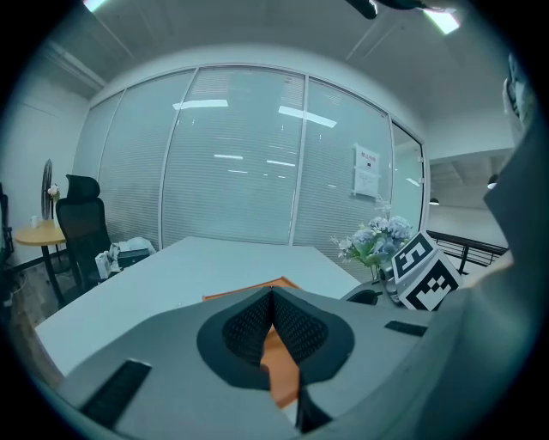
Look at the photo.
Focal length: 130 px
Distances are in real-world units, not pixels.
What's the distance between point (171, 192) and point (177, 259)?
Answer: The distance is about 25.4 inches.
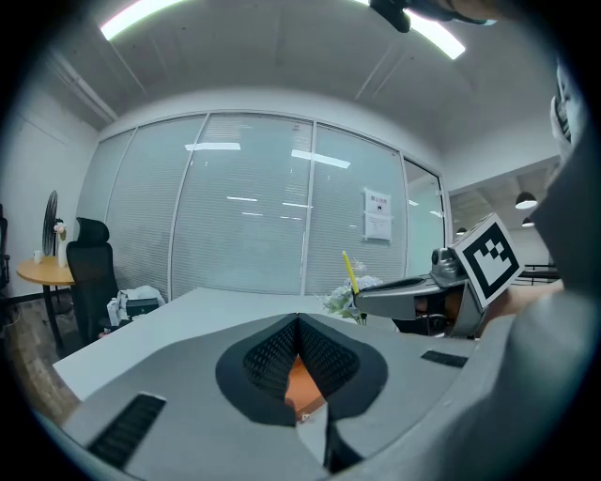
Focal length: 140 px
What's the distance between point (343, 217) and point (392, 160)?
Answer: The distance is about 41.4 inches.
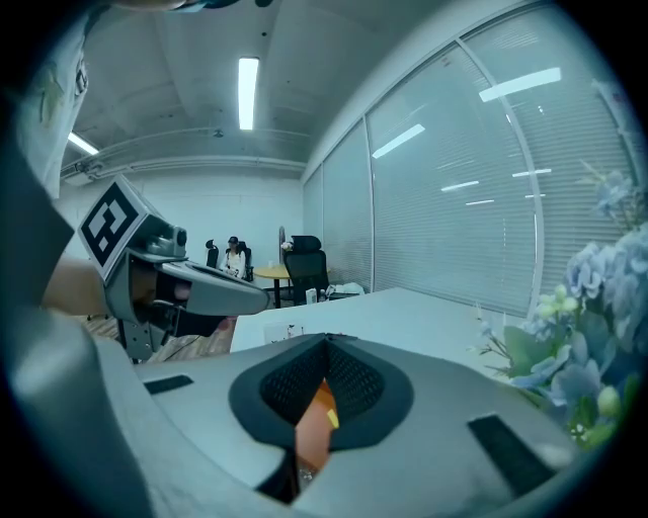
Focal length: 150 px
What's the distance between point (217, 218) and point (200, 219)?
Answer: The distance is about 14.8 inches.
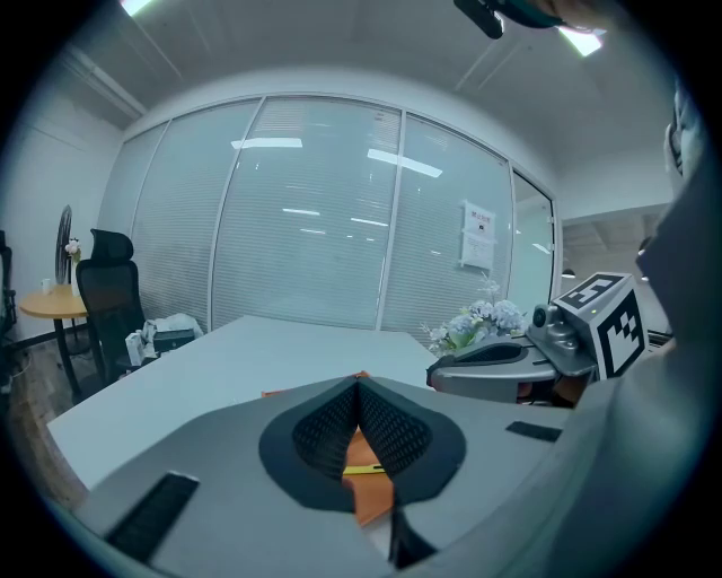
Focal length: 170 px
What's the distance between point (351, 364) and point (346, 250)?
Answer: The distance is about 25.6 inches.
